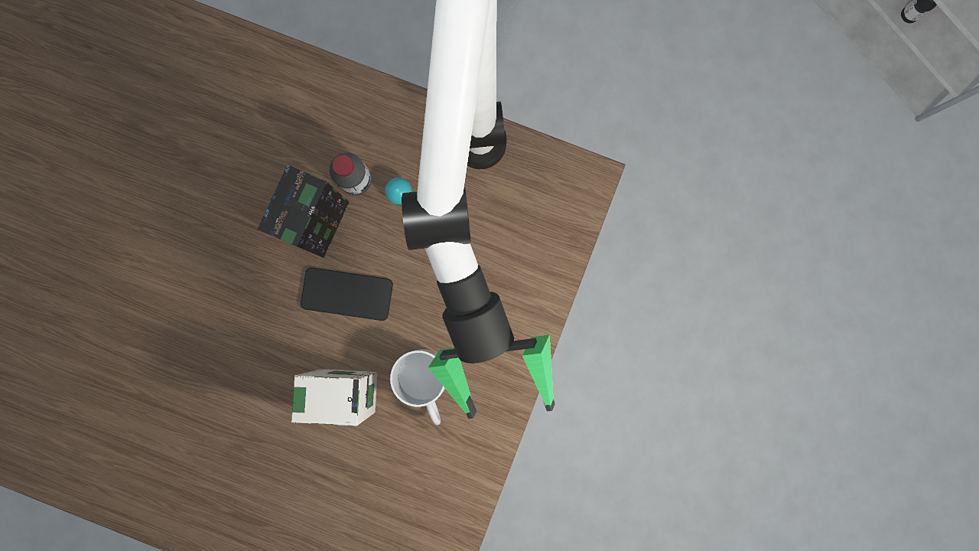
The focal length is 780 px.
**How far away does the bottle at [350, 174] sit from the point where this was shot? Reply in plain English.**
1.18 m or so.

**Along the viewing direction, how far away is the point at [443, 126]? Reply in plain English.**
0.78 m or so.

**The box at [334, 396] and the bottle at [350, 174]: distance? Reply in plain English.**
Best guess: 0.34 m.

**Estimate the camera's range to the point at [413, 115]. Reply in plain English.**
That's 1.29 m.

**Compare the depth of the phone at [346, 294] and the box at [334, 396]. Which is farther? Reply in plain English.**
The phone, by depth.

